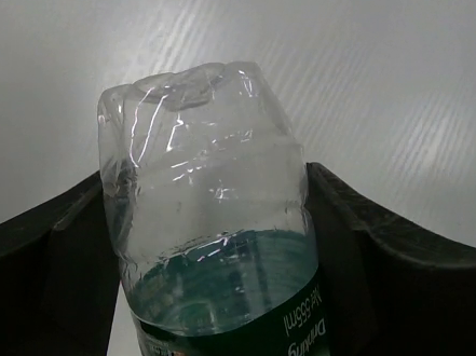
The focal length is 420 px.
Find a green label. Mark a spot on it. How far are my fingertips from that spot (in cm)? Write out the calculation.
Where the fingertips would meet: pixel (218, 169), depth ≈ 14.9 cm
Green label: pixel (286, 341), depth ≈ 9.6 cm
Ahead = object depth - fingertip depth = 9.6 - 14.9 = -5.3 cm
Right of the fingertips ≈ 1.8 cm
Down from the fingertips ≈ 3.4 cm
Straight-line distance = √(ahead² + right² + down²) = √((-5.3)² + 1.8² + 3.4²) = 6.5 cm
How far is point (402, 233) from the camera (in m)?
0.08
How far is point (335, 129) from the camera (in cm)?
22.3
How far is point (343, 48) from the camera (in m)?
0.23
